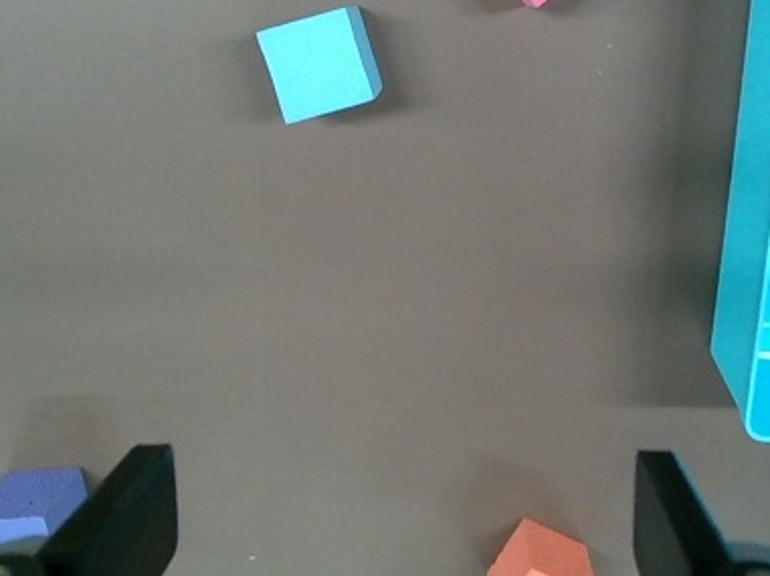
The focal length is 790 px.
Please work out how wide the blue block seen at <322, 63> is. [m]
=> Approximately 0.064 m
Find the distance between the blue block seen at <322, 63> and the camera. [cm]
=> Approximately 48.4 cm
